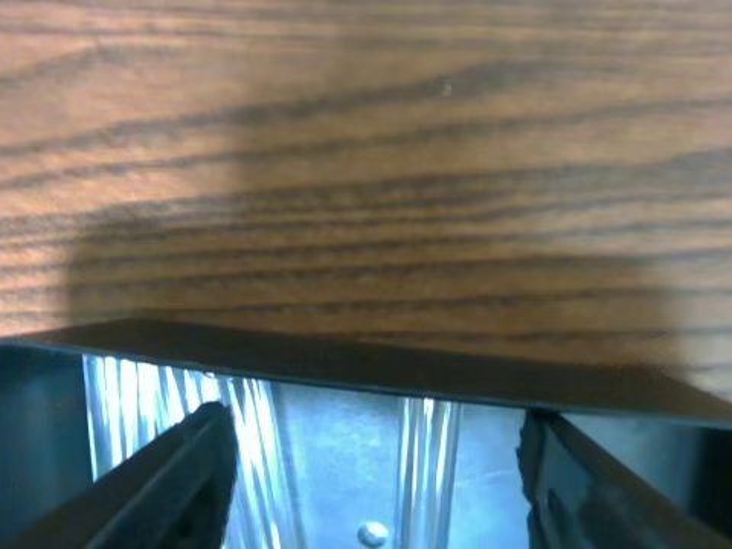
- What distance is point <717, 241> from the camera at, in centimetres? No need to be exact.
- Approx. 12 centimetres
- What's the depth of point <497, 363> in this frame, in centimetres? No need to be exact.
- Approx. 13 centimetres
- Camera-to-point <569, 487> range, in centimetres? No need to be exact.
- Approx. 8 centimetres
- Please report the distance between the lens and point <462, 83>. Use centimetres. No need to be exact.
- Approx. 12 centimetres
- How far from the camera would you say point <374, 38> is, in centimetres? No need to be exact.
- Approx. 13 centimetres
